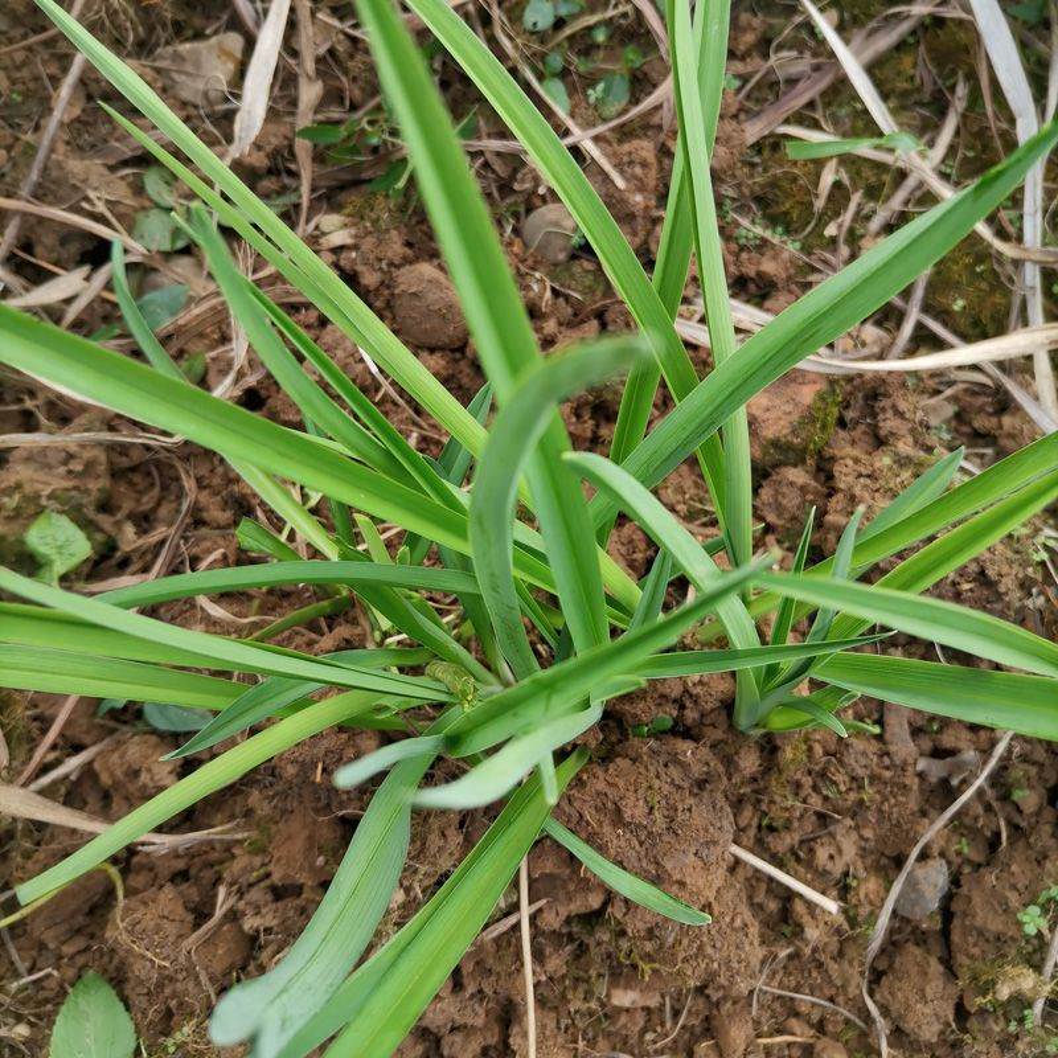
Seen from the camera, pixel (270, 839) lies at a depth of thirty-nine centimetres.
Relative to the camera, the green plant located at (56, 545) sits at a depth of forty-two centimetres.
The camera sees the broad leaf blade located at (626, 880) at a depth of thirty-four centimetres.
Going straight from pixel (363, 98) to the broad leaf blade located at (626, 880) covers thirty-five centimetres.
